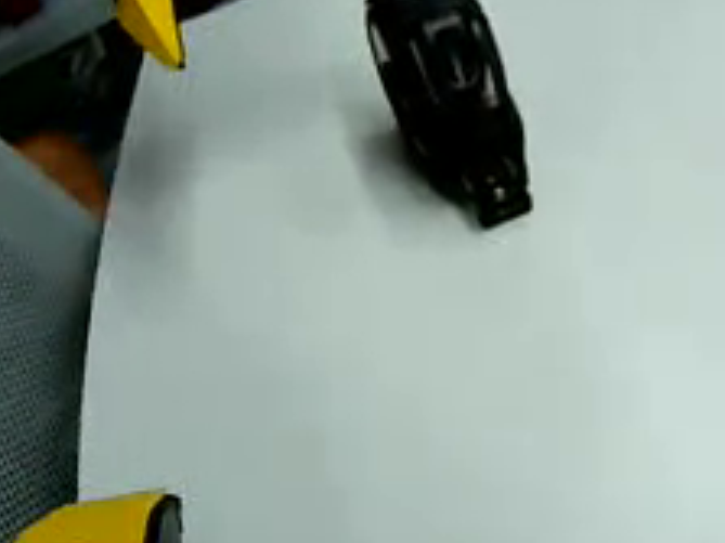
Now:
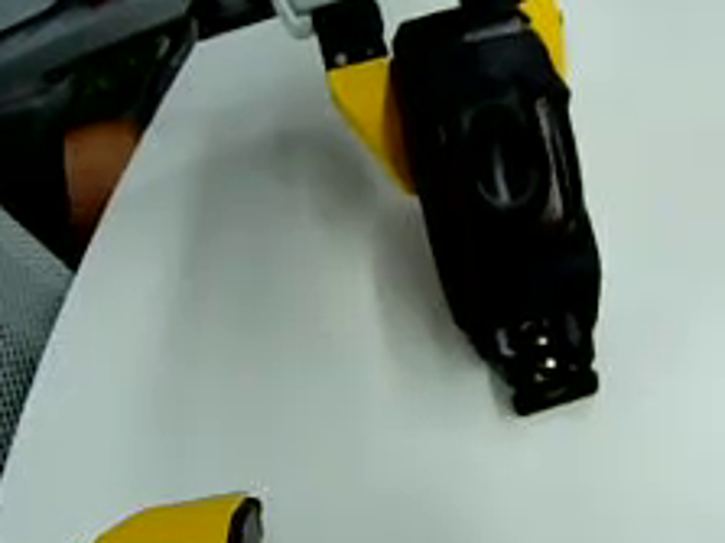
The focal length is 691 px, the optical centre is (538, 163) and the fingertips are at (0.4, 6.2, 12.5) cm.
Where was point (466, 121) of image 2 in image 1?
[430, 35]
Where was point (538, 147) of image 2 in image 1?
[477, 49]
